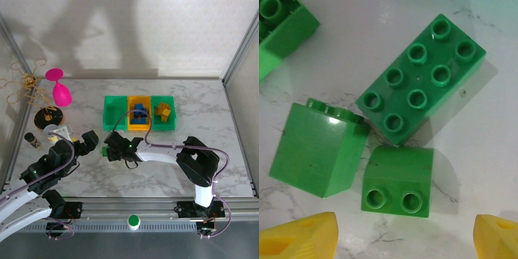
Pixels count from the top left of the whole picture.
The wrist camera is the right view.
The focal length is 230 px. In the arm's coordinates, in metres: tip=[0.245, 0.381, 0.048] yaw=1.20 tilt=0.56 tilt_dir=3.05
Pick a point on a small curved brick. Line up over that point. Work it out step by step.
Small curved brick: at (398, 180)
Spot straight below the gripper: (407, 223)
Gap right in the image ≈ -0.004 m
Gap up in the image ≈ 0.019 m
Image right, in the arm's axes = (cos(yaw), sin(yaw)) = (cos(1.20), sin(1.20)) = (0.362, 0.932)
Image up, in the arm's axes = (-sin(yaw), cos(yaw)) = (-0.932, 0.362)
Move = gap right × image right + gap up × image up = -0.004 × (0.362, 0.932) + 0.019 × (-0.932, 0.362) = (-0.019, 0.003) m
New position = tip + move = (0.245, 0.381) + (-0.019, 0.003) = (0.226, 0.384) m
Length of the move = √((-0.019)² + 0.003²) = 0.019 m
Lined up before moving (within 0.02 m)? 0.019 < 0.02, so yes
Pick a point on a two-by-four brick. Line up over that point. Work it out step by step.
Two-by-four brick: at (422, 77)
Spot straight below the gripper: (407, 223)
Gap right in the image ≈ 0.006 m
Gap up in the image ≈ 0.068 m
Image right, in the arm's axes = (cos(yaw), sin(yaw)) = (cos(1.20), sin(1.20)) = (0.362, 0.932)
Image up, in the arm's axes = (-sin(yaw), cos(yaw)) = (-0.932, 0.362)
Move = gap right × image right + gap up × image up = 0.006 × (0.362, 0.932) + 0.068 × (-0.932, 0.362) = (-0.061, 0.030) m
New position = tip + move = (0.245, 0.381) + (-0.061, 0.030) = (0.184, 0.411) m
Length of the move = √((-0.061)² + 0.030²) = 0.068 m
Lined up before moving (within 0.02 m)? 0.068 ≥ 0.02, so no
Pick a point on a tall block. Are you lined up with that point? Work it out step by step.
Tall block: at (319, 148)
Spot straight below the gripper: (407, 223)
Gap right in the image ≈ -0.041 m
Gap up in the image ≈ 0.033 m
Image right, in the arm's axes = (cos(yaw), sin(yaw)) = (cos(1.20), sin(1.20)) = (0.362, 0.932)
Image up, in the arm's axes = (-sin(yaw), cos(yaw)) = (-0.932, 0.362)
Move = gap right × image right + gap up × image up = -0.041 × (0.362, 0.932) + 0.033 × (-0.932, 0.362) = (-0.046, -0.026) m
New position = tip + move = (0.245, 0.381) + (-0.046, -0.026) = (0.199, 0.355) m
Length of the move = √((-0.046)² + (-0.026)²) = 0.053 m
Lined up (within 0.02 m)? 0.053 ≥ 0.02, so no
